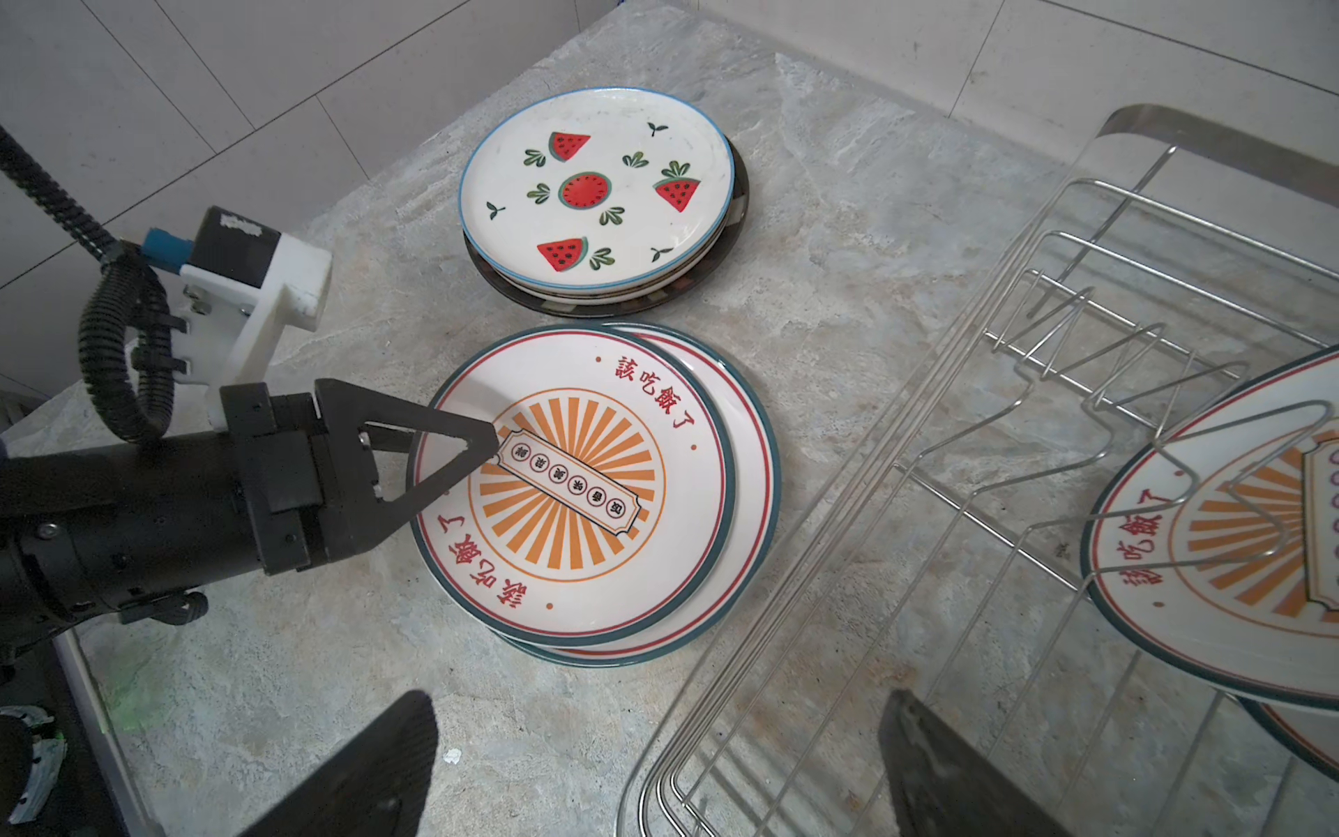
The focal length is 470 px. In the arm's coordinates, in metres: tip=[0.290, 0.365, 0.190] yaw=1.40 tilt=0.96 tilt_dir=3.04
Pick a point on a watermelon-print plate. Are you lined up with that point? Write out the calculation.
Watermelon-print plate: pixel (597, 184)
Spot straight below the gripper: (669, 718)
Offset right in the image ≈ -0.045 m
Offset up in the image ≈ 0.342 m
Image right, in the arm's axes = (cos(yaw), sin(yaw)) = (cos(1.40), sin(1.40)) = (0.170, 0.985)
Image up, in the arm's axes = (-sin(yaw), cos(yaw)) = (-0.985, 0.170)
Move = offset right × image right + offset up × image up = -0.045 × (0.170, 0.985) + 0.342 × (-0.985, 0.170) = (-0.345, 0.014) m
Target = tip + move = (0.290, 0.365) + (-0.345, 0.014) = (-0.055, 0.379) m
Length of the move = √((-0.345)² + 0.014²) = 0.345 m
Lined up (within 0.02 m)? 0.345 ≥ 0.02, so no
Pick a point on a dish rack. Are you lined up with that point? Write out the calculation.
Dish rack: pixel (923, 588)
Spot straight below the gripper: (669, 718)
Offset right in the image ≈ 0.143 m
Offset up in the image ≈ 0.058 m
Image right, in the arm's axes = (cos(yaw), sin(yaw)) = (cos(1.40), sin(1.40)) = (0.170, 0.985)
Image up, in the arm's axes = (-sin(yaw), cos(yaw)) = (-0.985, 0.170)
Move = offset right × image right + offset up × image up = 0.143 × (0.170, 0.985) + 0.058 × (-0.985, 0.170) = (-0.033, 0.151) m
Target = tip + move = (0.290, 0.365) + (-0.033, 0.151) = (0.257, 0.516) m
Length of the move = √((-0.033)² + 0.151²) = 0.155 m
Lined up (within 0.02 m)? 0.155 ≥ 0.02, so no
